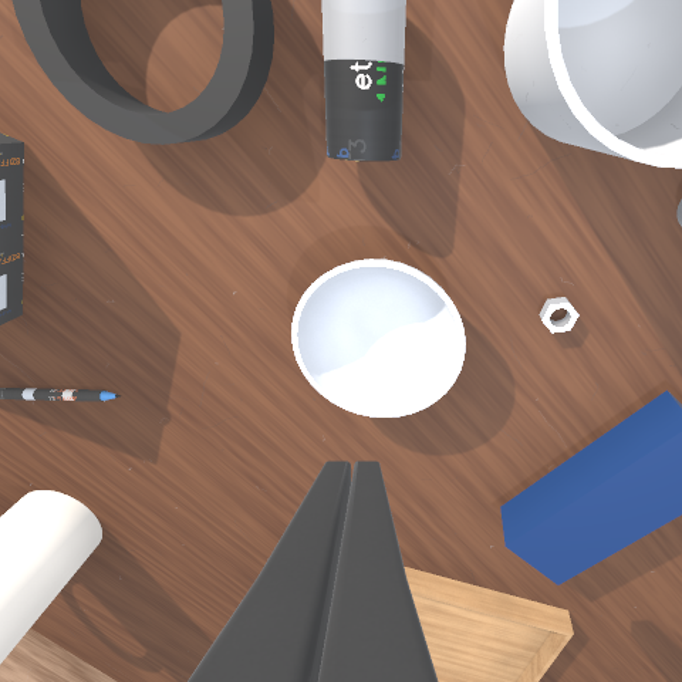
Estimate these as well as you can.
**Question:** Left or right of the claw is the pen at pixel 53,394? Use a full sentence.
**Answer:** In the photo, the pen at pixel 53,394 is found to the left of the gripper.

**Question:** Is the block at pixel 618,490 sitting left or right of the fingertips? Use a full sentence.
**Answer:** With the gripper as reference, the block at pixel 618,490 sits to the right.

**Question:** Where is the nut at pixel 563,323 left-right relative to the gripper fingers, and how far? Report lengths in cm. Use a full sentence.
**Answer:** The left/right displacement of the nut at pixel 563,323 relative to the tool tip is 10.1 cm right.

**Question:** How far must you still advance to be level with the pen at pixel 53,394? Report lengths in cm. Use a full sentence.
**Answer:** In the pointing direction, the distance still to close between the jaws and the pen at pixel 53,394 is 17.3 cm.

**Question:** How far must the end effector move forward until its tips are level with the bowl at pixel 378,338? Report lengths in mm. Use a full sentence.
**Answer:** For the fingertips to be even with the bowl at pixel 378,338, the arm must advance 142 mm.

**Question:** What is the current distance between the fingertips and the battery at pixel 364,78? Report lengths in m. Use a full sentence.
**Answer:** Measured at the fingertips, my distance to the battery at pixel 364,78 is 0.148 m.

